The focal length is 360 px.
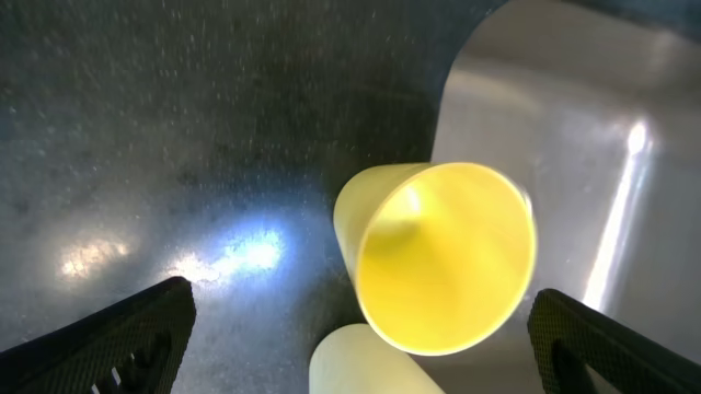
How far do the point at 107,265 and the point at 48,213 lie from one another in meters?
0.04

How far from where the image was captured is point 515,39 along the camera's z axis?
0.22 metres

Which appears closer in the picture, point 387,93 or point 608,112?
point 387,93

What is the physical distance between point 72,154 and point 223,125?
2.76 inches

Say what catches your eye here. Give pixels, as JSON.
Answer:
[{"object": "upright yellow cup", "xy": [438, 257]}]

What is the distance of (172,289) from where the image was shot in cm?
9.1

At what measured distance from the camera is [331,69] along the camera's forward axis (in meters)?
0.19

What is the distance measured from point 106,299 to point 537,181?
0.896 feet

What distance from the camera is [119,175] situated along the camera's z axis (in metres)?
0.17

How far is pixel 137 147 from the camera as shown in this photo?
17.2 centimetres

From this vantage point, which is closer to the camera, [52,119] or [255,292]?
[52,119]

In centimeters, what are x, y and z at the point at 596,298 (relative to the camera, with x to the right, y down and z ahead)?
(19.9, 7.9, 27.8)

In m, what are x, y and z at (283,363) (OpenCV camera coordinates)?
(-0.037, 0.100, 0.214)

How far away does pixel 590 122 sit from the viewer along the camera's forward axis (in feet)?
0.83

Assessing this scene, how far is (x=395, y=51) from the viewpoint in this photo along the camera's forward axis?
0.669ft

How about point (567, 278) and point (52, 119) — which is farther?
point (567, 278)

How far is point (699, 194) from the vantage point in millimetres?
265

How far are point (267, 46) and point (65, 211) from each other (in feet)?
0.42
